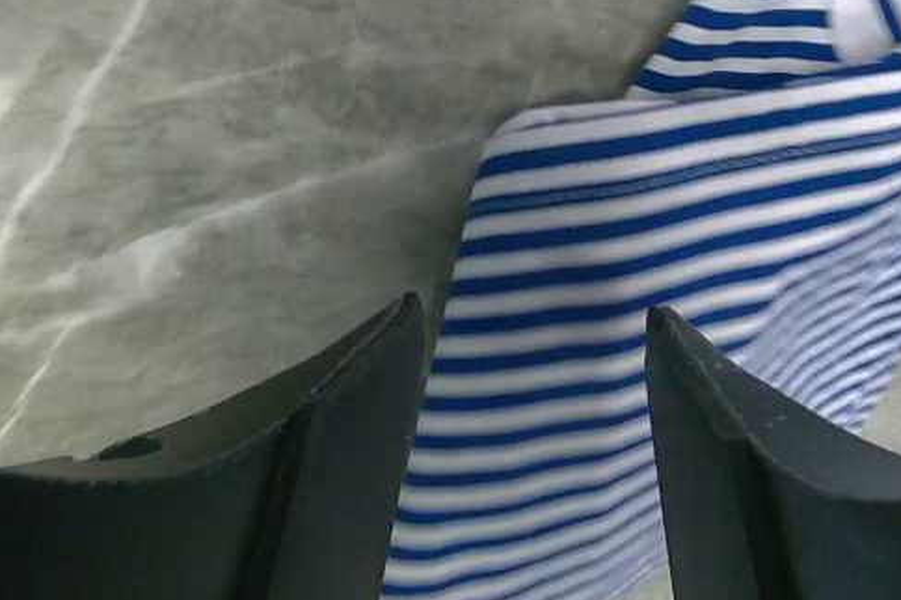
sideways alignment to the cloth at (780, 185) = 6.4 centimetres right
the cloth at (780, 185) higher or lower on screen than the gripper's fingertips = higher
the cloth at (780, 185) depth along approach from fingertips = 5.4 centimetres
